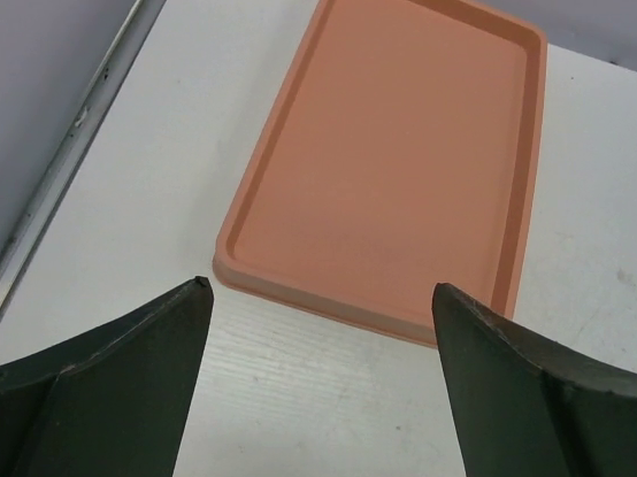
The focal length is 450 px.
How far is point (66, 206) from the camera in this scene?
1.159 feet

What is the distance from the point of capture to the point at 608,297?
0.387 meters

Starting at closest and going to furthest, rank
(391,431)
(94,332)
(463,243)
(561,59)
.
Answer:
1. (94,332)
2. (391,431)
3. (463,243)
4. (561,59)

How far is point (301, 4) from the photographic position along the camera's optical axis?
1.503 ft

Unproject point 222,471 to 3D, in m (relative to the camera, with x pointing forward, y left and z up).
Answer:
(0.302, 0.064, -0.156)

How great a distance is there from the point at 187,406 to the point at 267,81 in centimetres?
34.7

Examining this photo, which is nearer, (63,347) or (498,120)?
(63,347)

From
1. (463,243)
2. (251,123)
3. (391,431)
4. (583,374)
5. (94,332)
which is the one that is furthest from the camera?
(251,123)

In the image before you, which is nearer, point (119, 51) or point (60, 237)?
point (60, 237)

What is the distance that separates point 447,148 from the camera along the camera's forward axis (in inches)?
15.82

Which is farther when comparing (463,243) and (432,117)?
(432,117)

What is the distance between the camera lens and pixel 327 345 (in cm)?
34.1

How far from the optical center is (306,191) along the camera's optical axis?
368mm

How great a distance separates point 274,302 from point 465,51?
31.4 cm

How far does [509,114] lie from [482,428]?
396mm

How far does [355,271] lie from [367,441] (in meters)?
0.123

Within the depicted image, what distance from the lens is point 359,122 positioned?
1.307 feet

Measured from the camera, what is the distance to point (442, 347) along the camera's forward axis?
135 mm

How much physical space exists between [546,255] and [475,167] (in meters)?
0.101

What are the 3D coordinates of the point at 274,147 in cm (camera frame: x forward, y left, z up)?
(37.5, 3.6, 7.5)

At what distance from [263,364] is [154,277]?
0.105 metres

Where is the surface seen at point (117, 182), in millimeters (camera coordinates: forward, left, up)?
(365, 160, 45)

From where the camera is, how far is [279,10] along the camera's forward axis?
0.451m
